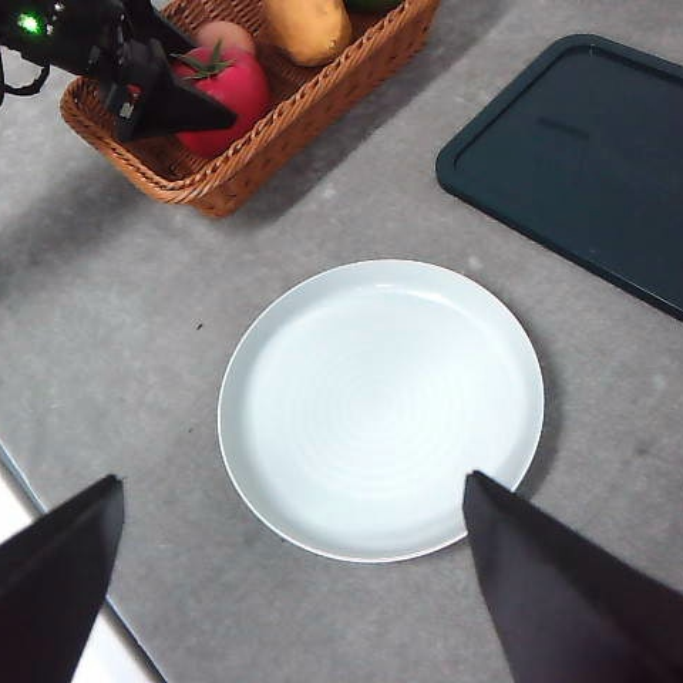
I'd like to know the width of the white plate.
About 0.184 meters

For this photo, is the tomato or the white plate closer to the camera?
The white plate

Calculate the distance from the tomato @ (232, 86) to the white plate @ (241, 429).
About 0.250 meters

